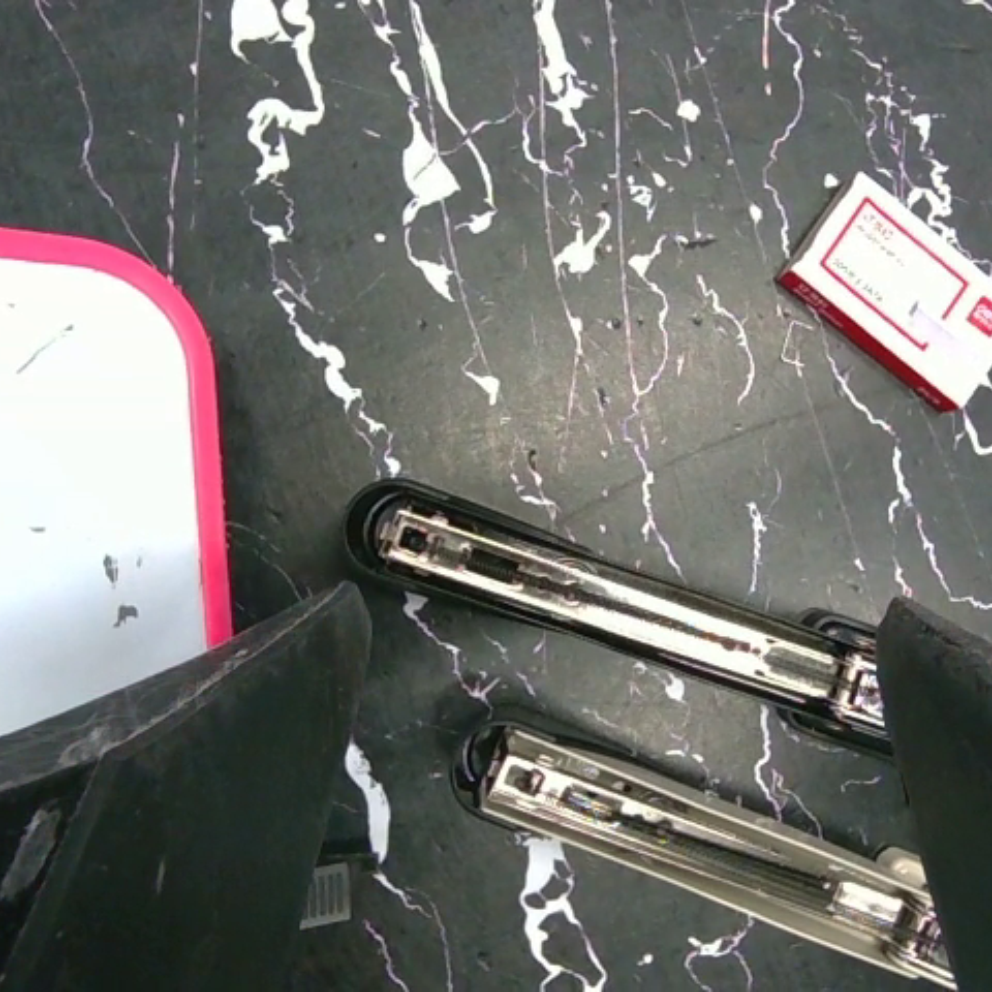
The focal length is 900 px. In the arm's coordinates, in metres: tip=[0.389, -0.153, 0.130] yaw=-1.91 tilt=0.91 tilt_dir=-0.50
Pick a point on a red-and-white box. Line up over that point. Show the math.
Red-and-white box: pixel (879, 273)
Going straight down, the gripper lands at: (553, 577)
Gap right in the image ≈ 0.099 m
Gap up in the image ≈ 0.088 m
Image right, in the arm's axes = (cos(yaw), sin(yaw)) = (cos(-1.91), sin(-1.91)) = (-0.333, -0.943)
Image up, in the arm's axes = (-sin(yaw), cos(yaw)) = (0.943, -0.333)
Move = gap right · image right + gap up · image up = 0.099 · (-0.333, -0.943) + 0.088 · (0.943, -0.333) = (0.050, -0.123) m
New position = tip + move = (0.389, -0.153) + (0.050, -0.123) = (0.439, -0.276) m
Length of the move = √(0.050² + (-0.123)²) = 0.133 m
Lined up to begin with (within 0.02 m)? 0.133 ≥ 0.02, so no
